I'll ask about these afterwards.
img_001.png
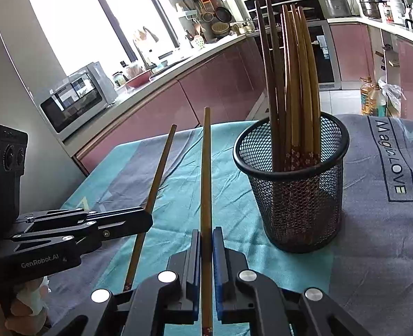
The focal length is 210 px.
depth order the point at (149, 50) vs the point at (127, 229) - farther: point at (149, 50)
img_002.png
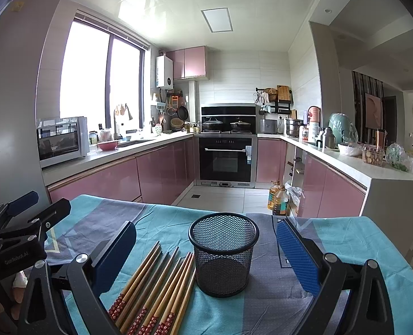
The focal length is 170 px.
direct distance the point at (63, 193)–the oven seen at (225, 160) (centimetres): 205.7
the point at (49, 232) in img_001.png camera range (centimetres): 10.5
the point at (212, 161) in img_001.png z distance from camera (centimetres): 32.4
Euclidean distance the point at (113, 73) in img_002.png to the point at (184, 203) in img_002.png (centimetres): 179.2
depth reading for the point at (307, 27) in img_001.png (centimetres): 14.5
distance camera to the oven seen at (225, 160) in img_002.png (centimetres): 240.5
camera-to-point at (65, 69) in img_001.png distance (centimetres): 111.5
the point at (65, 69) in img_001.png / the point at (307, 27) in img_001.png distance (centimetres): 153.6
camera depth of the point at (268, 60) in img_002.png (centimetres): 234.2
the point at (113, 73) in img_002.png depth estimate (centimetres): 158.8
